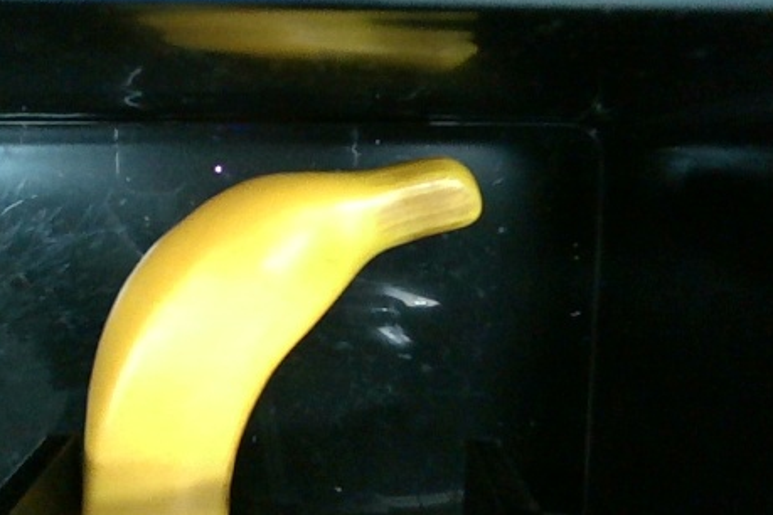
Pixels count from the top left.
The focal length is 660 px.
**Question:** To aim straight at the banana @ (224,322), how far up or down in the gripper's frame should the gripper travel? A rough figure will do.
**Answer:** 5 centimetres up

